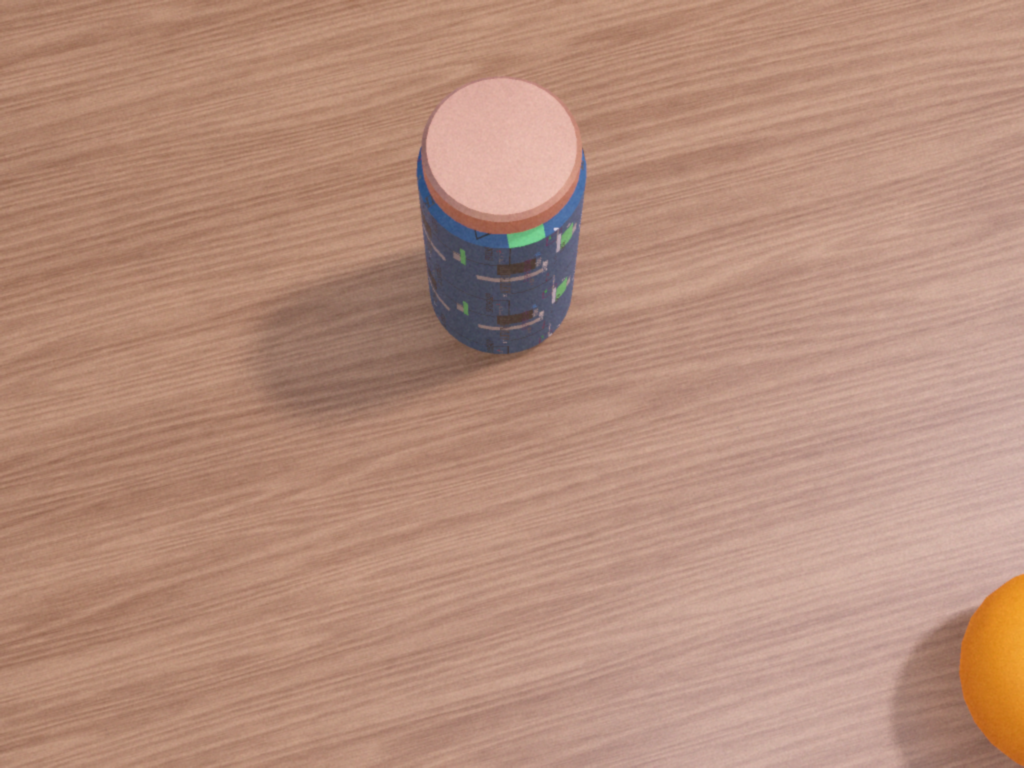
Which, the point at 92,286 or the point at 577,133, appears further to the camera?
the point at 92,286

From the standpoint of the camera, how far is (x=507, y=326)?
66.5 centimetres

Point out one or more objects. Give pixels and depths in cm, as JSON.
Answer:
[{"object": "jar", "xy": [501, 212], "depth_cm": 56.8}]

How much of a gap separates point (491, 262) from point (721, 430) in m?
0.152

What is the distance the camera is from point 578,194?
59.1 centimetres

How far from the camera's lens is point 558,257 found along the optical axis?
0.617 m

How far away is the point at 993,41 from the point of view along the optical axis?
755mm

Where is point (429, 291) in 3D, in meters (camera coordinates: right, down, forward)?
(-0.037, -0.041, 0.714)

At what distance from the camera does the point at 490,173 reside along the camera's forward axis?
57.3cm

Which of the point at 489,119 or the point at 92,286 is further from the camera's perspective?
the point at 92,286

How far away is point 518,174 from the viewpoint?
57.3cm

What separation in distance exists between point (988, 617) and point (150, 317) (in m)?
0.377

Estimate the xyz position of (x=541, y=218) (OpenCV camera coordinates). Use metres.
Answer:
(0.011, -0.060, 0.576)

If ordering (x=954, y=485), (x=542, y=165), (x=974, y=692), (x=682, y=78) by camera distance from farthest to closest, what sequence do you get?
(x=682, y=78)
(x=954, y=485)
(x=974, y=692)
(x=542, y=165)

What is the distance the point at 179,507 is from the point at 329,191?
15.9 centimetres

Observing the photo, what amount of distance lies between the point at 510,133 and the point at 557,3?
20.4 cm

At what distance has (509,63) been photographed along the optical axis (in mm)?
750

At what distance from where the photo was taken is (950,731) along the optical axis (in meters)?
0.655
